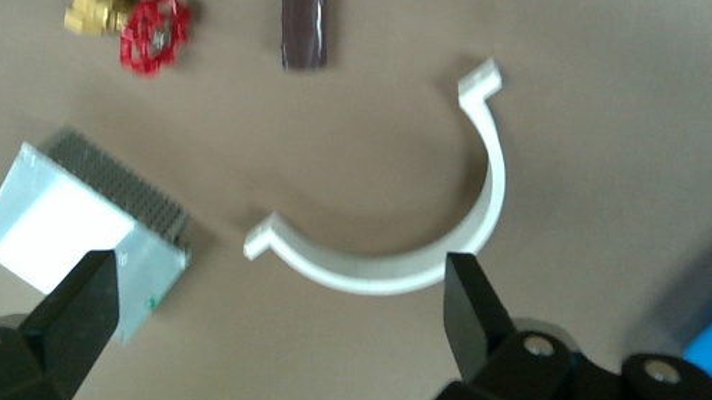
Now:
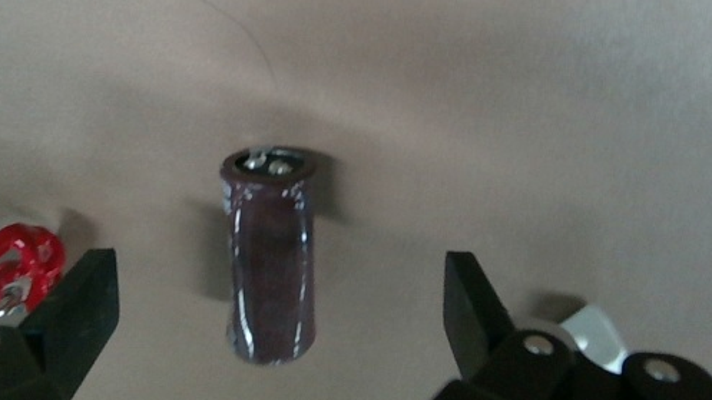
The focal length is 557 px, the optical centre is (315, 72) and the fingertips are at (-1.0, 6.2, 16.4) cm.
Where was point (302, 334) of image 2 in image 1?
[319, 56]
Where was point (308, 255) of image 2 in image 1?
[323, 14]
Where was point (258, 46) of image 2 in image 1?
out of view
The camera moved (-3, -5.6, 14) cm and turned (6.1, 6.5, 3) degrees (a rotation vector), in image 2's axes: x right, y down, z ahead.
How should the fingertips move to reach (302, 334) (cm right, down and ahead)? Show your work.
Same point in image 1: (319, 56)
Lens distortion: small
Without the rotation = (319, 56) rotated by (-6.1, -6.5, -3) degrees = (256, 117)
Disparity in y = 117 - 334 = -217 px
Pixels from centre = 117 - 72 = 45 px
Depth = (focal length * move down - pixels from centre * move ahead) / disparity = (557 * (-5.6) - 45 * 14) / (-217) = (-3119.2 - 630) / (-217) = -3749.2 / (-217) = 17.3 cm
Right of the camera = (x - centre x) * depth / focal length = (302 - 315) * 17.3 / 557 = -0.4 cm
Down from the camera = (y - centre y) * depth / focal length = (334 - 72) * 17.3 / 557 = 8.1 cm
From the fingertips = (right, down, depth) - fingertips = (-0.4, 8.1, 17.3) - (-1.0, 6.2, 16.4) = (0.6, 1.9, 0.9) cm
Between the fingers? no
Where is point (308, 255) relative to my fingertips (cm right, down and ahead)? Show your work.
Same point in image 1: (323, 14)
Lens distortion: small
Without the rotation = (323, 14) rotated by (-6.1, -6.5, -3) degrees = (258, 75)
Disparity in y = 75 - 255 = -180 px
Pixels from centre = 75 - 72 = 3 px
Depth = (focal length * move down - pixels from centre * move ahead) / disparity = (557 * (-5.6) - 3 * 14) / (-180) = (-3119.2 - 42) / (-180) = -3161.2 / (-180) = 17.6 cm
Right of the camera = (x - centre x) * depth / focal length = (308 - 315) * 17.6 / 557 = -0.2 cm
Down from the camera = (y - centre y) * depth / focal length = (255 - 72) * 17.6 / 557 = 5.8 cm
From the fingertips = (right, down, depth) - fingertips = (-0.2, 5.8, 17.6) - (-1.0, 6.2, 16.4) = (0.8, -0.4, 1.2) cm
Between the fingers? maybe
